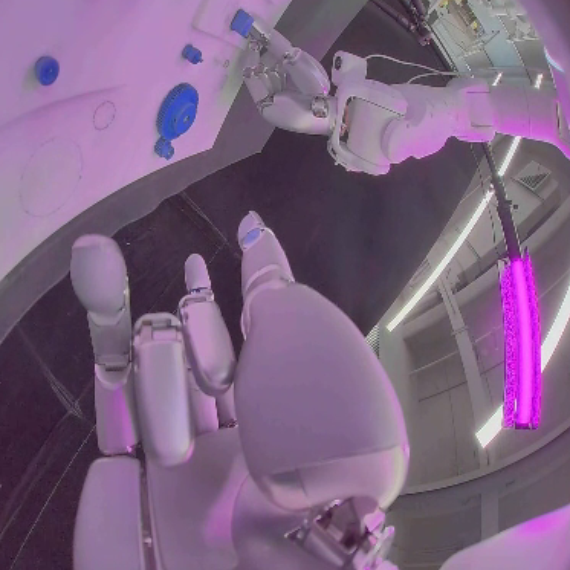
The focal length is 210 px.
Input: Compute the depth of the spot at pixel column 404, row 205 in camera coordinates.
Output: ~0.945 meters.
Input: Which one's nearer, the spot at pixel column 344, row 281 or the spot at pixel column 106, row 208?
Output: The spot at pixel column 106, row 208.
Input: Work out how far the spot at pixel column 158, row 213 is from the spot at pixel column 404, row 205.
Output: ~1.178 meters.
Input: Depth order question: does the spot at pixel column 158, row 213 come after the spot at pixel column 399, row 344 going away from the camera? Return a boolean.
Output: False
Input: Estimate the camera's range to the spot at pixel column 237, row 152.
Output: ~0.533 meters.
Input: The spot at pixel column 434, row 376 is how far from the camera?
Output: ~2.232 meters.
